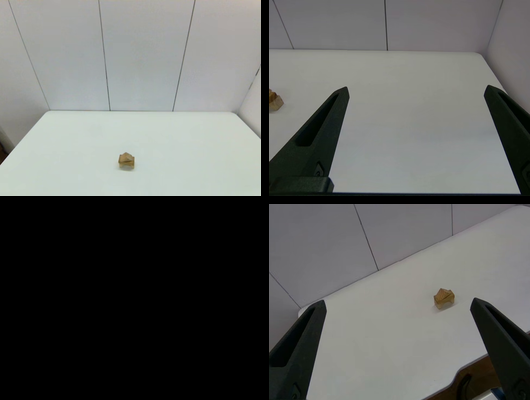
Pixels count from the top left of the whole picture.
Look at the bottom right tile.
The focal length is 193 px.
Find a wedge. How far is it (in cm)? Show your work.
Pixel: (443, 293)
Opposite edges: (434, 302), (453, 293)
Span in pixels = √((453 − 434)² + (302 − 293)²) = 21 px
Real span ≈ 6.7 cm
Depth = focal length × real span ÷ span in pixels = 193 × 6.7 ÷ 21 = 61.6 cm
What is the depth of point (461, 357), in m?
0.532
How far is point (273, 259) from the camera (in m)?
0.710
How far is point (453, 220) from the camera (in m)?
0.883
